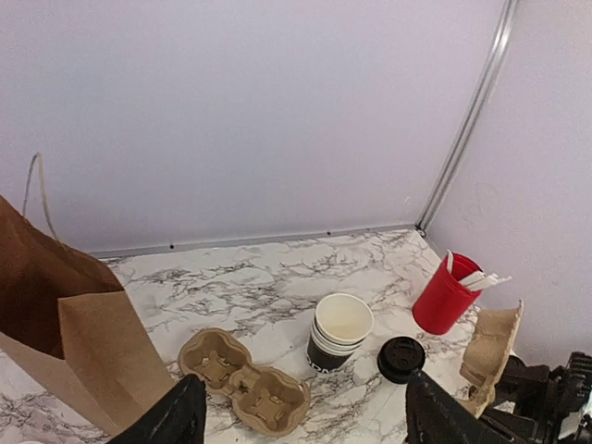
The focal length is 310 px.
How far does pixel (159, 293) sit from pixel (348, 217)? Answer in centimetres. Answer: 52.4 cm
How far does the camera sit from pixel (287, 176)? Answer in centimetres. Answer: 69.6 cm
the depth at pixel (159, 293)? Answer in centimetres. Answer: 57.0 cm
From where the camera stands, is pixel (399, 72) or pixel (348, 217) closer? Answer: pixel (399, 72)
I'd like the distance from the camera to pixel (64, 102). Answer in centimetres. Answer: 41.3 cm
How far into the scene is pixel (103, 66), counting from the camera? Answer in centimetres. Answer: 40.9 cm
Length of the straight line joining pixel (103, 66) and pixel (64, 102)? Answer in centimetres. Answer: 9.9 cm
